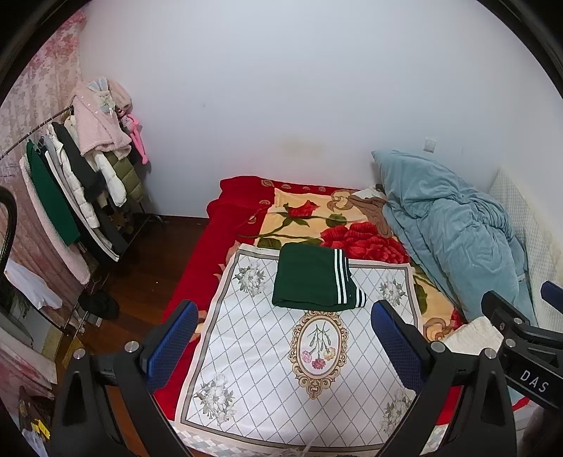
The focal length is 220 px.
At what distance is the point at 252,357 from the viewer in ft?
2.14

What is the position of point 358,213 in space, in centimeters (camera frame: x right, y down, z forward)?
(43.1, -14.0, 118.6)

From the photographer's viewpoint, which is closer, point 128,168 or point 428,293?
point 428,293

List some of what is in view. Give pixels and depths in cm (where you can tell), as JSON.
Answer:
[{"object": "white floral cloth", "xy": [309, 354], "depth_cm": 66.1}, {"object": "green garment", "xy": [314, 281], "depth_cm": 82.9}, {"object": "clothes rack", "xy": [76, 182]}]

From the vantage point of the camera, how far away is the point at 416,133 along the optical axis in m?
1.01

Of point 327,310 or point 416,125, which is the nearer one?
point 327,310

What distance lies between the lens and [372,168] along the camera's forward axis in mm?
1238

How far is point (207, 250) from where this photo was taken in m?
0.98

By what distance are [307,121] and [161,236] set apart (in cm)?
149.1

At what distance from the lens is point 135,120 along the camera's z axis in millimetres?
1134

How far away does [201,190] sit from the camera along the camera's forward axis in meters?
1.57

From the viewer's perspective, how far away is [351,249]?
1002 millimetres

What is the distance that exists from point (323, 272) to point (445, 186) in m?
0.78

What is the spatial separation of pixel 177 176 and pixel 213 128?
51.6 centimetres

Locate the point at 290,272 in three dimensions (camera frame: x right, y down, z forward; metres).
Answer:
(0.030, 0.136, 0.859)

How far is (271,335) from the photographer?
0.72 metres

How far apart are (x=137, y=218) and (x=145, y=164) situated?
24.02 inches

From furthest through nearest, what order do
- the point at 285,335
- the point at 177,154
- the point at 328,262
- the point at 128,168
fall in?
the point at 177,154 > the point at 128,168 > the point at 328,262 > the point at 285,335
